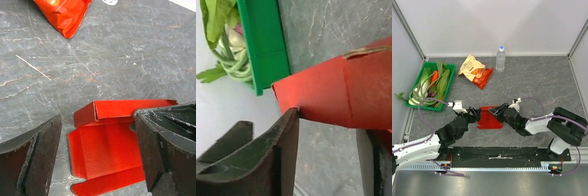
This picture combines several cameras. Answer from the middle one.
### Which is closer to the camera if you compare the paper box at (x=386, y=91) and point (x=336, y=138)?
Options: the paper box at (x=386, y=91) | point (x=336, y=138)
the paper box at (x=386, y=91)

### Point (x=223, y=172) — depth?
Options: 7.6 centimetres | 10.7 centimetres | 3.8 centimetres | 5.4 centimetres
7.6 centimetres

### What's the difference between how far point (x=257, y=24) is and how far point (x=356, y=76) is from the camera?
Options: 117.1 centimetres | 51.1 centimetres | 33.8 centimetres | 77.4 centimetres
33.8 centimetres

### Which of point (x=357, y=65) and point (x=266, y=17) is the camera farther from?
Options: point (x=266, y=17) | point (x=357, y=65)
point (x=266, y=17)

### What's the 3D distance point (x=257, y=24) to point (x=336, y=138)?
Options: 45.1 centimetres | 21.5 centimetres | 10.2 centimetres
21.5 centimetres

